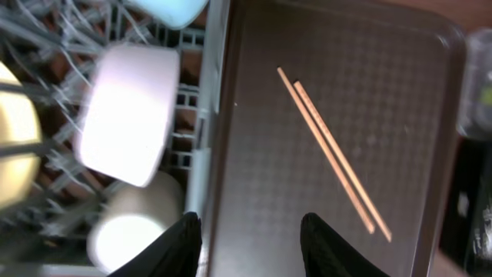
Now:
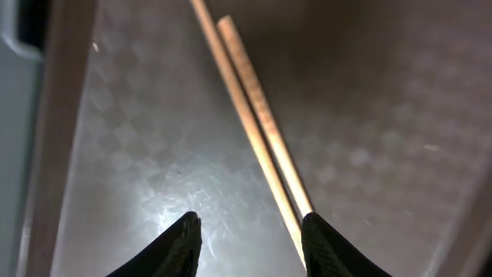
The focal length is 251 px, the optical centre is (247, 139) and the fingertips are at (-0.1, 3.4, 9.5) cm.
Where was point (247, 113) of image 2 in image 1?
[313, 125]
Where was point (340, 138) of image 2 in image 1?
[360, 130]
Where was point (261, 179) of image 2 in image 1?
[324, 158]
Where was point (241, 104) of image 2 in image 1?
[310, 121]
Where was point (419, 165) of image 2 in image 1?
[402, 139]
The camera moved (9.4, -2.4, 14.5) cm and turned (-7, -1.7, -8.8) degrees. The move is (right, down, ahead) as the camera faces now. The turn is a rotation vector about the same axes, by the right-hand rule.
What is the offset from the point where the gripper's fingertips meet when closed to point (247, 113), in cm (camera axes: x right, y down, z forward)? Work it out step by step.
Same point in image 1: (313, 125)
Lens distortion: small
Corrected for the turn = (313, 125) rotated by (7, 1.7, 8.8) degrees = (326, 105)
Parallax in x = 326 − 247 = 79 px
Pixels from centre = 326 − 247 = 79 px
Depth = (focal length × move right − pixels from centre × move ahead) / parallax = (251 × 9.4 − 79 × 14.5) / 79 = (2359.4 − 1145.5) / 79 = 1213.9 / 79 = 15.4 cm
Right of the camera = (x − centre x) × depth / focal length = (247 − 247) × 15.4 / 251 = 0.0 cm
Down from the camera = (y − centre y) × depth / focal length = (113 − 139) × 15.4 / 251 = -1.6 cm
Offset = (right, down, depth) − fingertips = (0.0, -1.6, 15.4) − (-0.1, 3.4, 9.5) = (0.1, -5.0, 5.9) cm
Between the fingers? no
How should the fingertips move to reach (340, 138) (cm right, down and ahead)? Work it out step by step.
Same point in image 1: (360, 130)
Lens distortion: small
Corrected for the turn = (360, 130) rotated by (7, 1.7, 8.8) degrees = (372, 117)
Parallax in x = 372 − 340 = 32 px
Pixels from centre = 372 − 247 = 125 px
Depth = (focal length × move right − pixels from centre × move ahead) / parallax = (251 × 9.4 − 125 × 14.5) / 32 = (2359.4 − 1812.5) / 32 = 546.9 / 32 = 17.1 cm
Right of the camera = (x − centre x) × depth / focal length = (340 − 247) × 17.1 / 251 = 6.3 cm
Down from the camera = (y − centre y) × depth / focal length = (138 − 139) × 17.1 / 251 = -0.1 cm
Offset = (right, down, depth) − fingertips = (6.3, -0.1, 17.1) − (-0.1, 3.4, 9.5) = (6.4, -3.5, 7.6) cm
Between the fingers? no
